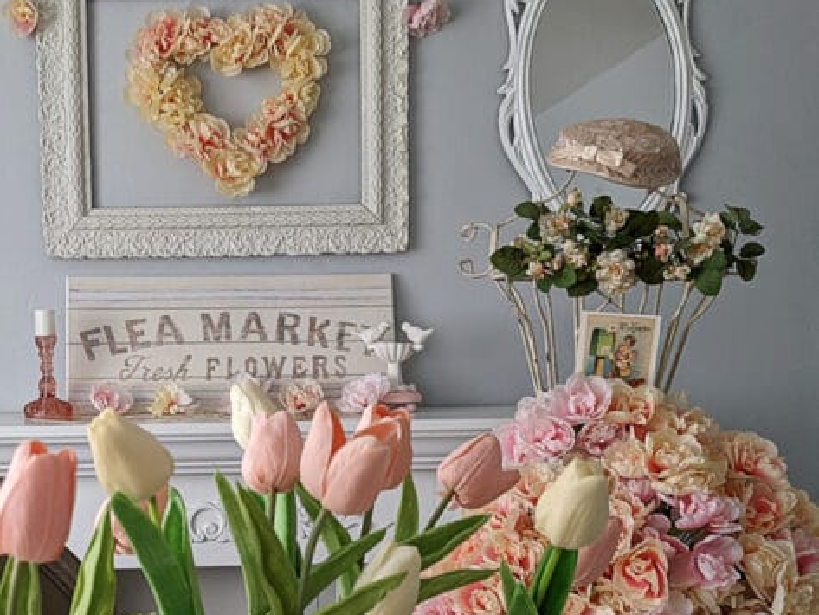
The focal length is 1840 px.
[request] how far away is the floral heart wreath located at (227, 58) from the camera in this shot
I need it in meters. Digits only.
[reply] 3.06
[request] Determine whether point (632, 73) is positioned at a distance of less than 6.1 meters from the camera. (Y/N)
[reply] Y
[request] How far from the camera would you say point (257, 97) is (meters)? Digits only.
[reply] 3.11
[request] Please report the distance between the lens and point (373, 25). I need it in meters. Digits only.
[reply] 3.08
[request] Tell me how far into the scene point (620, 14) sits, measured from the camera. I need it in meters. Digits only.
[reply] 3.15
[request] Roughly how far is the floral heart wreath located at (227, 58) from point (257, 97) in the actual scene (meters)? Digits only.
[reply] 0.09
